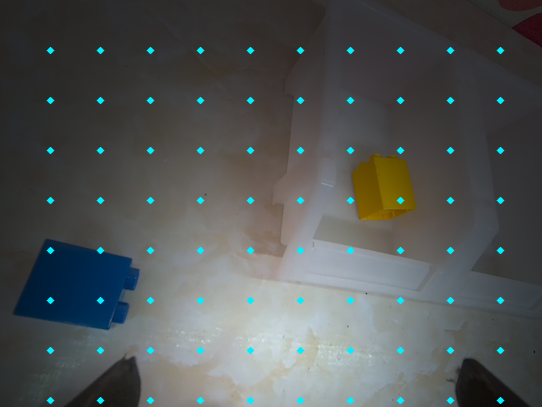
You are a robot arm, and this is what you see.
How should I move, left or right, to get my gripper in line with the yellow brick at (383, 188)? right
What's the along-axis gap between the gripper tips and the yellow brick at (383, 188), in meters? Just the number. 0.156
